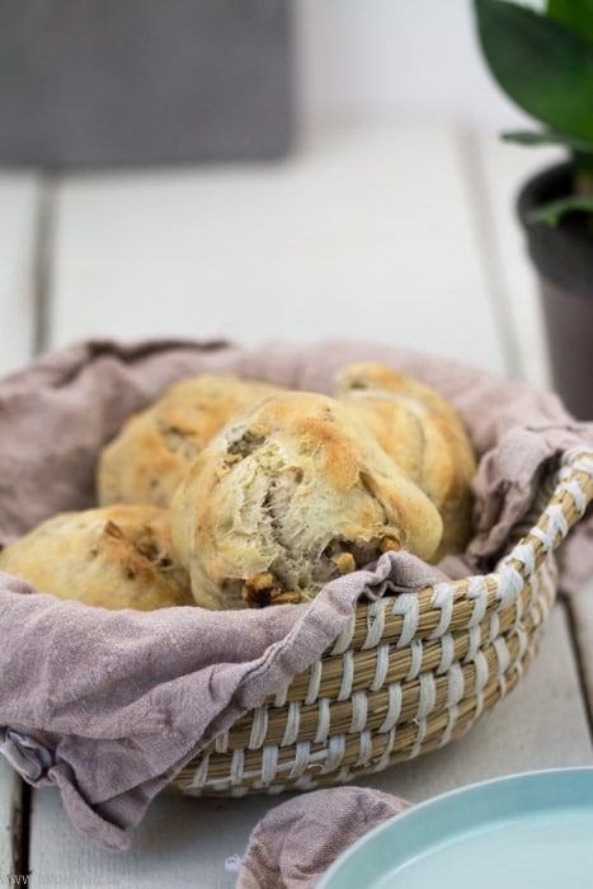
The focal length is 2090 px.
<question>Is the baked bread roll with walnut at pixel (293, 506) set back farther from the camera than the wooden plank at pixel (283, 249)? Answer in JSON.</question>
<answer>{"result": false}</answer>
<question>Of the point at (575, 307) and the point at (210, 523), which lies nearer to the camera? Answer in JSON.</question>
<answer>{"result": "point at (210, 523)"}</answer>
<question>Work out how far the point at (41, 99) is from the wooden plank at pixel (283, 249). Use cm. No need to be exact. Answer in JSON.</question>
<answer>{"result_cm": 18}</answer>
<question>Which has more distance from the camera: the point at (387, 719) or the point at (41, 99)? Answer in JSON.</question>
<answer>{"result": "point at (41, 99)"}</answer>
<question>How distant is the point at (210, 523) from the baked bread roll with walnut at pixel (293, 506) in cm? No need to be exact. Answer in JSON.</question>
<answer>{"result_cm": 3}</answer>
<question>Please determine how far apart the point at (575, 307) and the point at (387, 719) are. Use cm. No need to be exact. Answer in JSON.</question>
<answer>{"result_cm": 27}</answer>
